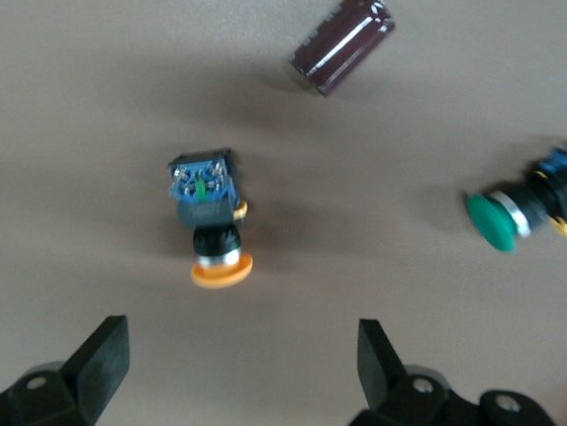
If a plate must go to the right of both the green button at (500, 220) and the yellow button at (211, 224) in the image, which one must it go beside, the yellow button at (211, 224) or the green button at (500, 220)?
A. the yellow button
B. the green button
B
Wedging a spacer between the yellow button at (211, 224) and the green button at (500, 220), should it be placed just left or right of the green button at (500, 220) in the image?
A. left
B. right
A
